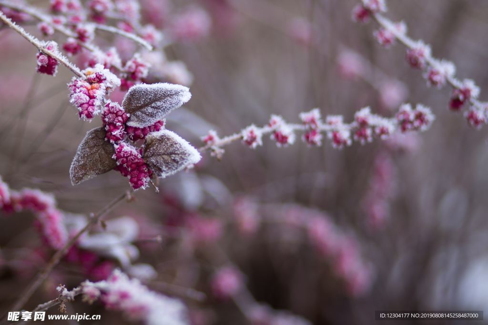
quick q: the thin twig @ column 411, row 45 under 50 cm from the cam?
Yes.

I need to know: is the surface at column 154, row 124 nearer the camera than the surface at column 396, row 38 is?
Yes.

How far is it from the frost-covered branch @ column 329, row 127 over to the thin twig @ column 411, row 45?
5 cm.

Can you tell how far the frost-covered branch @ column 329, row 127 is from the camera?
22 cm.

What's the camera depth reading for the surface at column 140, row 159?
19 cm.

Tell me the distance between the camera and the surface at column 188, row 152.
19 cm.

